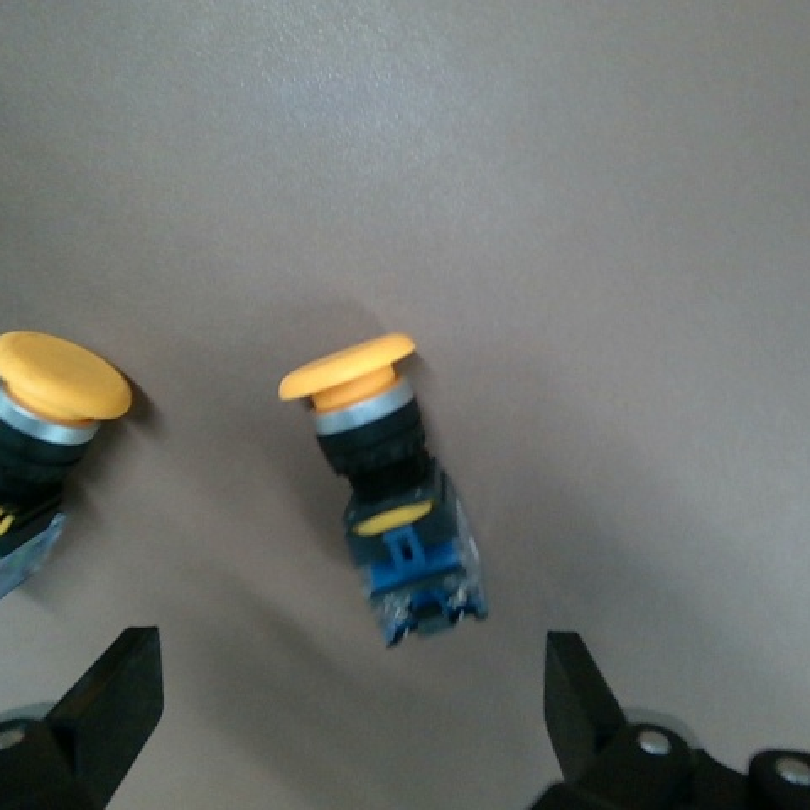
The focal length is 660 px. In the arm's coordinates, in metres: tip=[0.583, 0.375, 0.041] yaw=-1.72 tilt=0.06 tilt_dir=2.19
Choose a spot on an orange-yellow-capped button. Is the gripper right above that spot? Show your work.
Orange-yellow-capped button: pixel (51, 375)
Spot straight below the gripper: (364, 618)
Error right in the picture ≈ -0.082 m
Error up in the picture ≈ 0.067 m
Picture right, in the arm's axes = (cos(yaw), sin(yaw)) = (cos(-1.72), sin(-1.72)) = (-0.149, -0.989)
Picture up, in the arm's axes = (-sin(yaw), cos(yaw)) = (0.989, -0.149)
Move = error right · picture right + error up · picture up = -0.082 · (-0.149, -0.989) + 0.067 · (0.989, -0.149) = (0.078, 0.071) m
New position = tip + move = (0.583, 0.375) + (0.078, 0.071) = (0.661, 0.446) m
Length of the move = √(0.078² + 0.071²) = 0.105 m
Lined up (within 0.02 m)? 0.105 ≥ 0.02, so no
